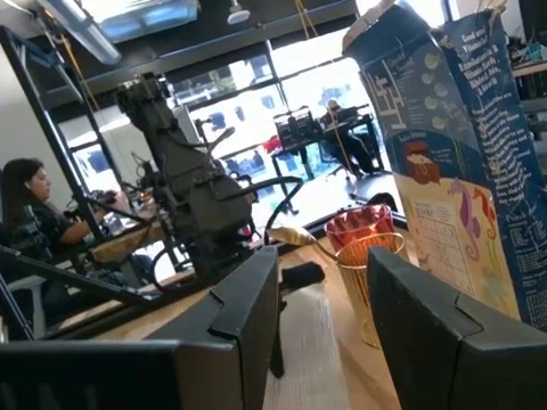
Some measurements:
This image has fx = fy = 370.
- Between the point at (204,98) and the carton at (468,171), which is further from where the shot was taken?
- the point at (204,98)
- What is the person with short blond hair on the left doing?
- The person's hair is dark, not blond; they are sitting down.
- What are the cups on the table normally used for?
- They are normally used for holding drinks.
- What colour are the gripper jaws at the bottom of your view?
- The gripper jaws are black.
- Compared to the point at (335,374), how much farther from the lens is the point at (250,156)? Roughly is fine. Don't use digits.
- three hundred sixty-four centimetres
